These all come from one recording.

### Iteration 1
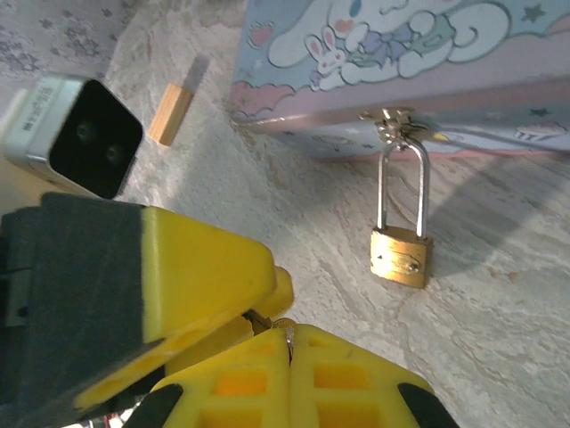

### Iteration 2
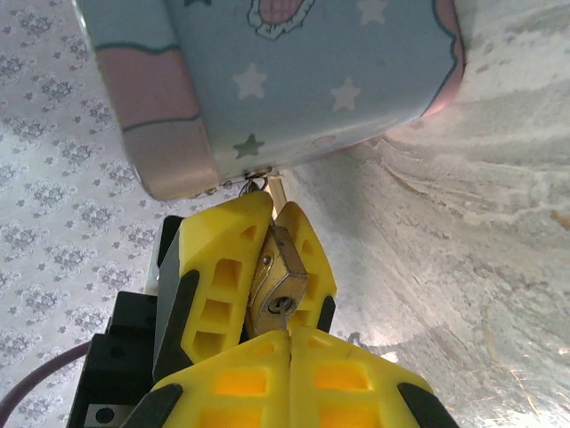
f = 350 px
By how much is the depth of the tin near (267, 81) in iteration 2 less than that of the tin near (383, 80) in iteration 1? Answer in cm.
6.0 cm
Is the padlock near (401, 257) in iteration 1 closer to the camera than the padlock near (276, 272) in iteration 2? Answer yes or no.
No
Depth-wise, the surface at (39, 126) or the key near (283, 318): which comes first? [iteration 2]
The key near (283, 318)
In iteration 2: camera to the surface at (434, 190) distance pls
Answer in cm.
Approx. 10.3 cm
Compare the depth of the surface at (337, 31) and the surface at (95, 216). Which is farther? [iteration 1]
The surface at (337, 31)
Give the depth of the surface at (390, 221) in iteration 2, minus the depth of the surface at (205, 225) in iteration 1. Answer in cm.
4.3 cm
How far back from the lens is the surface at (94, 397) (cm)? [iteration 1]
Approx. 8.7 cm
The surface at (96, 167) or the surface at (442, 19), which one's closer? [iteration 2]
The surface at (442, 19)
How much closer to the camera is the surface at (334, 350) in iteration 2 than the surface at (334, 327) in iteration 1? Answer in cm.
13.0 cm
